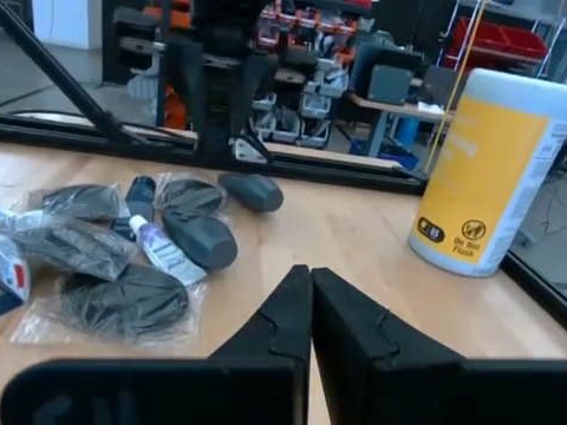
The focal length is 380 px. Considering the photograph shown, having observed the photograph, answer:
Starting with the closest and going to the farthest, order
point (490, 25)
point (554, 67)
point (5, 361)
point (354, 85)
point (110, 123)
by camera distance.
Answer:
point (5, 361) → point (110, 123) → point (354, 85) → point (490, 25) → point (554, 67)

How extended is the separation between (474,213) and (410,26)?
13.047ft

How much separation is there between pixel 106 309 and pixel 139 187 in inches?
7.45

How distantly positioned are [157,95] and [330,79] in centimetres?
114.8

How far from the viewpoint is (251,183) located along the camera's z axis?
0.487 metres

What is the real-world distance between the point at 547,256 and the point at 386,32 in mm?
2455

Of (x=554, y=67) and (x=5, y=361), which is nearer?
(x=5, y=361)

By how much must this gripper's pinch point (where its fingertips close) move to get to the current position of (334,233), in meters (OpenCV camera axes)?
(0.056, 0.006, 0.369)

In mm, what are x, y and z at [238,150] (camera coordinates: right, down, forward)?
(-72, -97, 605)

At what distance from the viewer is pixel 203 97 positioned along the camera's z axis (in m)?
0.333

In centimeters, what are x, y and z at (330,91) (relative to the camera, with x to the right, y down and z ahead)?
(23.9, -62.3, 200.3)

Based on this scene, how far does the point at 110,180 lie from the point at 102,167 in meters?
0.047

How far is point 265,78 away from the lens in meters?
0.354

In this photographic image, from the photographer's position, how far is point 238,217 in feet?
1.530

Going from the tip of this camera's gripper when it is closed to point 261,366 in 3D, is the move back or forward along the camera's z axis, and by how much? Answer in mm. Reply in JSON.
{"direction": "back", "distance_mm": 74}

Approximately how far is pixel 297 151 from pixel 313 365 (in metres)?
0.492

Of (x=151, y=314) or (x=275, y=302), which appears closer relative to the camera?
(x=275, y=302)

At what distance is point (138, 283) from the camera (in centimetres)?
30.4

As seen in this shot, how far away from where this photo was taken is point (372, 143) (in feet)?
7.953

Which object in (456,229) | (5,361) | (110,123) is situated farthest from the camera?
(110,123)

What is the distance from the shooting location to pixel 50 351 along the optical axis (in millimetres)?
248

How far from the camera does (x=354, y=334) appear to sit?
0.221 ft

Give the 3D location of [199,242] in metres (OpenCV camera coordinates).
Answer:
(-0.076, 0.027, 0.343)

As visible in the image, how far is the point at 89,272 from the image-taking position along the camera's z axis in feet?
0.987

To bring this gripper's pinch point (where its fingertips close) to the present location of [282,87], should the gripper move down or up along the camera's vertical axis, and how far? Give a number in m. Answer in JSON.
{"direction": "up", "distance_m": 0.147}

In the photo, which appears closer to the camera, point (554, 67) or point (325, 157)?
point (325, 157)

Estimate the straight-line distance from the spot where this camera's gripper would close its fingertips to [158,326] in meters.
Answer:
0.213
